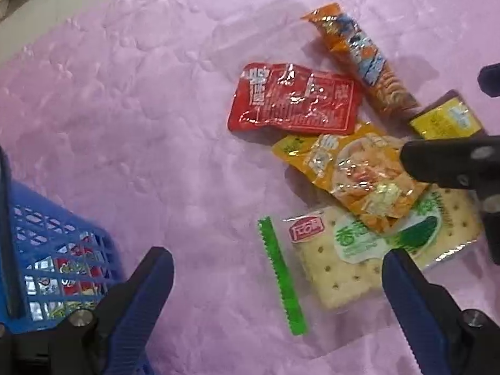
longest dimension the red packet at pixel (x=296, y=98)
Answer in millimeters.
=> roughly 87 millimeters
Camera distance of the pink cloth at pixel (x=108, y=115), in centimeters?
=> roughly 24.0 centimeters
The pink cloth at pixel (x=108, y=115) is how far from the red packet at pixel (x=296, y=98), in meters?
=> roughly 0.151 meters
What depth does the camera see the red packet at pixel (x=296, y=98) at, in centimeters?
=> roughly 21.9 centimeters
